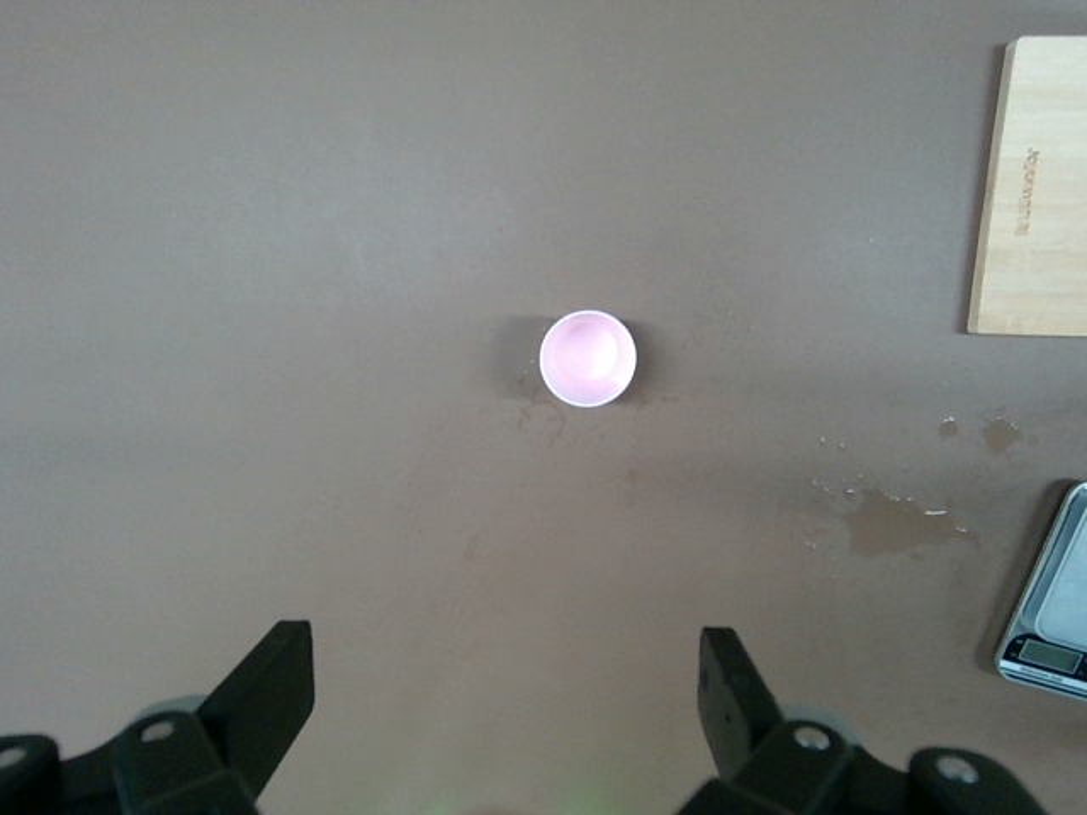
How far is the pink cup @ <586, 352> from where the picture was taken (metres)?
About 0.584m from the camera.
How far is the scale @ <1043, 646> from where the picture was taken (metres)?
About 0.610m from the camera.
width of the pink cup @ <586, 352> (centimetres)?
Probably around 8.2cm.
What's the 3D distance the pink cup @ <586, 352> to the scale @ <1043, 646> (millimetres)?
About 508mm, straight-line.
